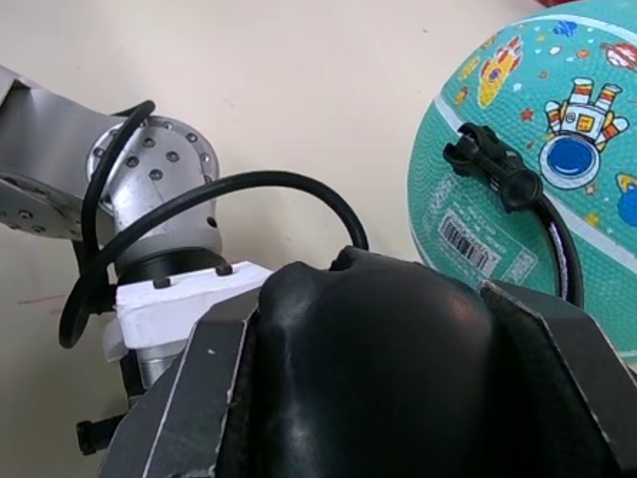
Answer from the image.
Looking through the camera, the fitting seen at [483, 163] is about 185 mm away.
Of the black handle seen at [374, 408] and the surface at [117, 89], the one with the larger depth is the surface at [117, 89].
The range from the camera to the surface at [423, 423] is 68 mm.
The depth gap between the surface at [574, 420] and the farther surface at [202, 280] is 118 mm.
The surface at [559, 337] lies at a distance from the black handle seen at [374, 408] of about 25 mm.
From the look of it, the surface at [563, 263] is 180 mm from the camera.
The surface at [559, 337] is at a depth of 69 mm.
